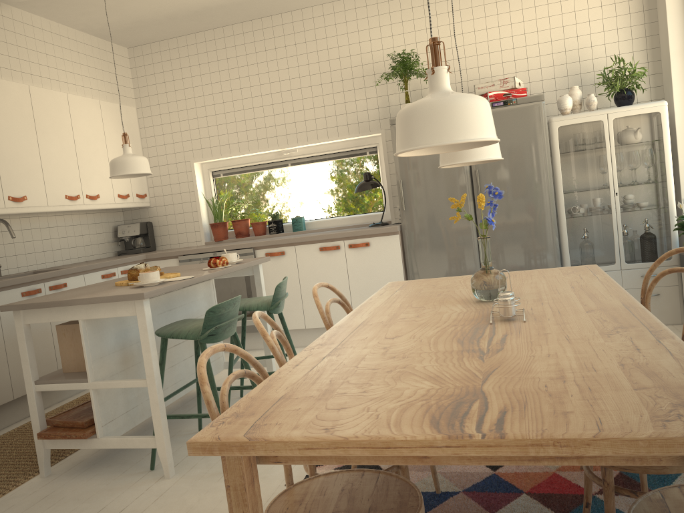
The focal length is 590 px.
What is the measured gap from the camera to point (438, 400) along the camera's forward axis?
1068 millimetres

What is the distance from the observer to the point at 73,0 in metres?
4.41

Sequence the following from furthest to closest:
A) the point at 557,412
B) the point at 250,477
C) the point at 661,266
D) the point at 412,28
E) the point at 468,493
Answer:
the point at 412,28, the point at 661,266, the point at 468,493, the point at 250,477, the point at 557,412

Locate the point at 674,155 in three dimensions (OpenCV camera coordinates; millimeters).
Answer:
(2473, -721, 4408)

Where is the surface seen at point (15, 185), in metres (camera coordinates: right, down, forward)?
(-2.34, -0.48, 4.23)

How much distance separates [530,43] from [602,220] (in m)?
1.55

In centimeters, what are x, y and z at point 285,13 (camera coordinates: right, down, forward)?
(-50, -211, 524)

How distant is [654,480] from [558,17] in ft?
12.2

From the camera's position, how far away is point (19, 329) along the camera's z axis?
2830 millimetres

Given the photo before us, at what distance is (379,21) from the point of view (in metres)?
5.03

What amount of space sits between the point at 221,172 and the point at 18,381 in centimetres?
269

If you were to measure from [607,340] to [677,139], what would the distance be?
3.66 m

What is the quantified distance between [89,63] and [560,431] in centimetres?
531

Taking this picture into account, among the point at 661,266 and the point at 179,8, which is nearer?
the point at 661,266

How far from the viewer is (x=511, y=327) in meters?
1.55

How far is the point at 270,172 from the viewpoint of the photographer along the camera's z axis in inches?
222

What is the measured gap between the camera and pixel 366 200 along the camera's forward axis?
541 cm

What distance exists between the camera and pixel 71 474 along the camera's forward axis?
2.88 metres

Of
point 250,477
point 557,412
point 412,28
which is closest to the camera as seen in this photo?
point 557,412

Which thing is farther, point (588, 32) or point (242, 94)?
point (242, 94)

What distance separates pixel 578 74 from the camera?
4.66m

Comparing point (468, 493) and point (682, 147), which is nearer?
point (468, 493)

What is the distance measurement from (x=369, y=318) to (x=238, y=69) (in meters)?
4.11
